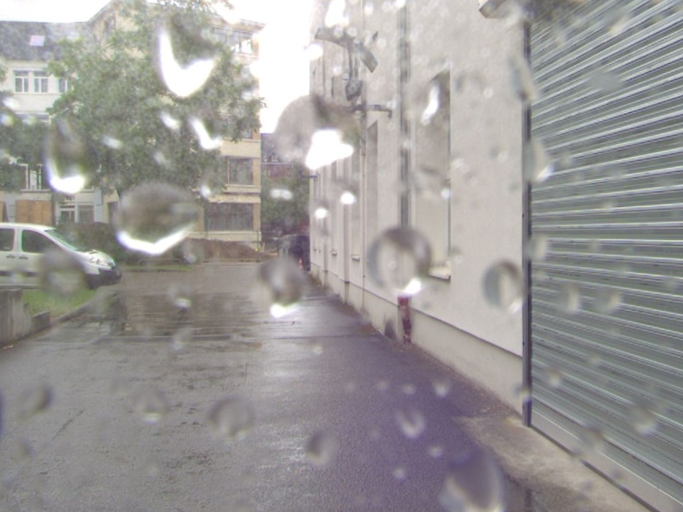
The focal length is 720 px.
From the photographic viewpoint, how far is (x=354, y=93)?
10.4 meters

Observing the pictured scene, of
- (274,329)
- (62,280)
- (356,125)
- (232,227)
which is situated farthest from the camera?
(232,227)

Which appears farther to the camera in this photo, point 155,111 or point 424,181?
point 155,111

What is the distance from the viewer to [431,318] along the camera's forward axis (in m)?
9.15

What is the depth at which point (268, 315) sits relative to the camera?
14.3 meters

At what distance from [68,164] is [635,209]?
34.7 metres

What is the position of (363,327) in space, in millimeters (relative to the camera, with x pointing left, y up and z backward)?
(-373, -1175, -12313)

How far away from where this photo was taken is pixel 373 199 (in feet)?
42.6

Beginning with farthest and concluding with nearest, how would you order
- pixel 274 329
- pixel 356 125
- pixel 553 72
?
1. pixel 356 125
2. pixel 274 329
3. pixel 553 72

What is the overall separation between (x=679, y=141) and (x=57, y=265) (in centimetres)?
1803

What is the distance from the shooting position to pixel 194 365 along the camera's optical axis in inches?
341

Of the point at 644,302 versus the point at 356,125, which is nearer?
the point at 644,302

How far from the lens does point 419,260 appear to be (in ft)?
32.0

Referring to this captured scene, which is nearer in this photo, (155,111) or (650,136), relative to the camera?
(650,136)

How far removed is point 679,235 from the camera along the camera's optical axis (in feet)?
12.3

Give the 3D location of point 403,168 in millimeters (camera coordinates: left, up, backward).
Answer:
(-872, 1188, -10155)

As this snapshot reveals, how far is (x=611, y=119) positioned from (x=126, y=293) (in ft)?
55.4

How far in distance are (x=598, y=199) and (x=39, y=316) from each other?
33.3 ft

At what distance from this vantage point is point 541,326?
5579mm

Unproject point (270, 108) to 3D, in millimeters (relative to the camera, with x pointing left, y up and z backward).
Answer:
(3754, 7544, -38151)

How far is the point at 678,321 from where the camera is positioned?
3.74 metres

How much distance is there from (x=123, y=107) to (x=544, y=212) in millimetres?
39712

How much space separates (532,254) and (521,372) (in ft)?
3.31
